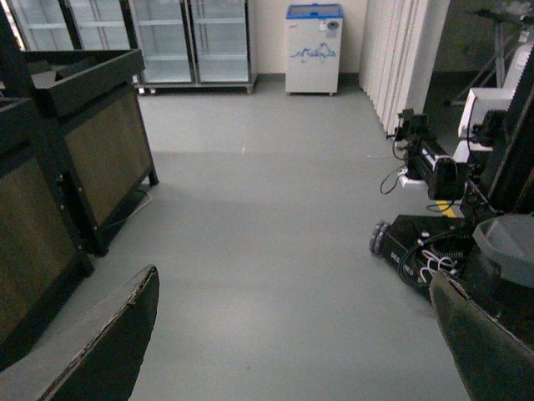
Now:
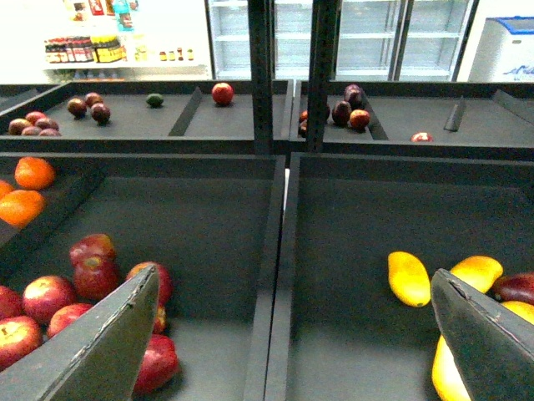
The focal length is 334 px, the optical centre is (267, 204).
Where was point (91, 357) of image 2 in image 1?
on the gripper
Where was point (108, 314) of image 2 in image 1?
on the gripper
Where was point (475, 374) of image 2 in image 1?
on the gripper
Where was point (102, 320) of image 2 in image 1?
on the gripper
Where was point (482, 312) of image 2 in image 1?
on the gripper
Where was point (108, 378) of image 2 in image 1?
on the gripper
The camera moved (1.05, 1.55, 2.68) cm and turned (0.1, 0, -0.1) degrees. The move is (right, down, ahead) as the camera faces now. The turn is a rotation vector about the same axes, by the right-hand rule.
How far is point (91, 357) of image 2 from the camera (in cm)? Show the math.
In image 1: it moves with the camera, so can't triangulate
Depth: about 6.7 cm
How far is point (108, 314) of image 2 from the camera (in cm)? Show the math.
In image 1: it moves with the camera, so can't triangulate
Depth: about 7.5 cm
